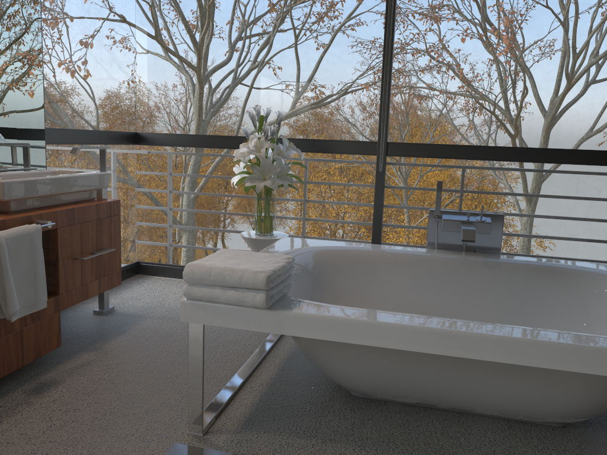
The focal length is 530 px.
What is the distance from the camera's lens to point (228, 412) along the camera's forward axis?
2068 mm

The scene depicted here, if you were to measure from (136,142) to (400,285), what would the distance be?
2.28 meters

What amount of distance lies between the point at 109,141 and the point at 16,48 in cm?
95

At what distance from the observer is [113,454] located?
1766mm

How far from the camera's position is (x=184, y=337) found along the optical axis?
2.81 metres

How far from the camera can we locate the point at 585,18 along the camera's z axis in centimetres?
475

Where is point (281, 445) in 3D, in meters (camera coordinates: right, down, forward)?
(-0.08, 0.79, 1.85)

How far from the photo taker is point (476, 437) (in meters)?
1.96

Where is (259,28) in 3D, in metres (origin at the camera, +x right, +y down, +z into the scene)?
(-0.48, -2.12, 5.75)

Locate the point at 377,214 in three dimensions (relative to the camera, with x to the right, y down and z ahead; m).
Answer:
(0.50, -0.05, 3.53)

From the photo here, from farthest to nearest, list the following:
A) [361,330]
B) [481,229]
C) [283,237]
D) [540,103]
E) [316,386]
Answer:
[540,103]
[283,237]
[481,229]
[316,386]
[361,330]

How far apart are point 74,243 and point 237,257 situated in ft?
3.44

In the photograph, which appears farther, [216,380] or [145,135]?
[145,135]

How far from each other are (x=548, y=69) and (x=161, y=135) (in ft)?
11.6

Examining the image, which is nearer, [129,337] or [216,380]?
[216,380]

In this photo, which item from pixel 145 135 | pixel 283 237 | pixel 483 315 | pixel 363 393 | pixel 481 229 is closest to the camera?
pixel 363 393

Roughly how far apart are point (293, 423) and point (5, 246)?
1.29 m

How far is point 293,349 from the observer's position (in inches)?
107

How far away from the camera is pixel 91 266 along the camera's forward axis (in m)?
2.69

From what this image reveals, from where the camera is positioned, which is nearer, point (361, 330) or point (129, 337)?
point (361, 330)

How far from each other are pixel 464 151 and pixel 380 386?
1850 mm

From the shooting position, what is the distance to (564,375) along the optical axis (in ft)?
5.87

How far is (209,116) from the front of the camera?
17.0 m
